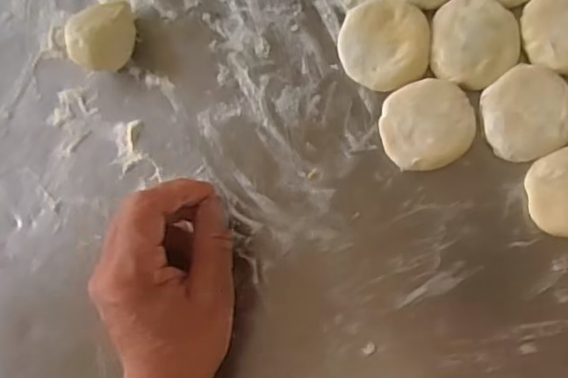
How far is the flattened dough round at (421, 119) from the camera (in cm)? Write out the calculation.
Edges: (378, 124), (477, 124)
Real size ≈ 6.3 cm
Size in the image = 477 − 378 = 99 px
Focal length ≈ 590 px
Distance from the camera = focal length × real size ÷ size in the image = 590 × 6.3 ÷ 99 = 37.5 cm
